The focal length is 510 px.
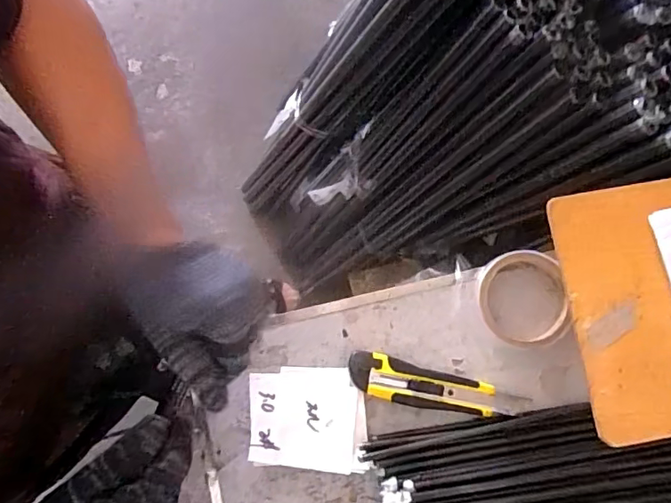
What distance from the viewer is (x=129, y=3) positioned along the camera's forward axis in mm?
1440

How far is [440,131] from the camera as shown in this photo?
2.719 feet

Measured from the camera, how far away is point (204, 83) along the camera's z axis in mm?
1402

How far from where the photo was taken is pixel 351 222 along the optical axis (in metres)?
1.094

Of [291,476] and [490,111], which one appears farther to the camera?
[490,111]

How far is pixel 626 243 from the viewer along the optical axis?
0.403 metres

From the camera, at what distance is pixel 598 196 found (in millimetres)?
405

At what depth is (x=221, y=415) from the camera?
1.577ft

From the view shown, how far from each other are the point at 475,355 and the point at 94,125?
0.384m

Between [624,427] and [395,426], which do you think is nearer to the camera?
[624,427]

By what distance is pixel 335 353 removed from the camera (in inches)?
19.40

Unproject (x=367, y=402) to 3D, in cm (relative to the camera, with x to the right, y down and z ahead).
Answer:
(3.0, 14.3, 48.5)

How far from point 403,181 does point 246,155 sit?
60.6 cm

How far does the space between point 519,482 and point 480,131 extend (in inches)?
20.09

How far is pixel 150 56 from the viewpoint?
1465 millimetres

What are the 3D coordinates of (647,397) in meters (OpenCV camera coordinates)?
(0.236, 0.111, 0.387)

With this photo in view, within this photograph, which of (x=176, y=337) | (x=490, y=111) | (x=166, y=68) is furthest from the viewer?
(x=166, y=68)

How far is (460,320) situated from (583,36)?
1.384 ft

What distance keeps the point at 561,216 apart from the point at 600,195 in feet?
0.110

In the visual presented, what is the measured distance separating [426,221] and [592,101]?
1.195ft

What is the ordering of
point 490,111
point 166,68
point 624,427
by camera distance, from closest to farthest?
point 624,427, point 490,111, point 166,68

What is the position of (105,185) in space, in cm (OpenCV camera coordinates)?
(-15.8, -4.5, 35.2)
